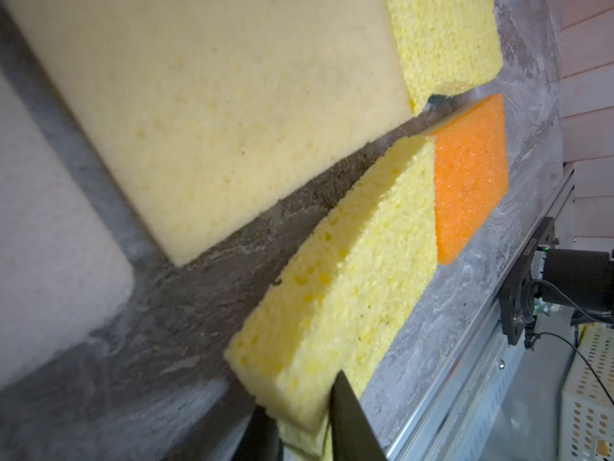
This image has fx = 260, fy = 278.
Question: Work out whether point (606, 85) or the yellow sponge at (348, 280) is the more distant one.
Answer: point (606, 85)

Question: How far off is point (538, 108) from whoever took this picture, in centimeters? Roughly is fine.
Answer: 32 centimeters

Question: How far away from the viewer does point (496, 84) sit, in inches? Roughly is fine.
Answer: 9 inches

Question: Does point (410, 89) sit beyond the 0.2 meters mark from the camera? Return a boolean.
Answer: false

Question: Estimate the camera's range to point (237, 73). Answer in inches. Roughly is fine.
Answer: 3 inches

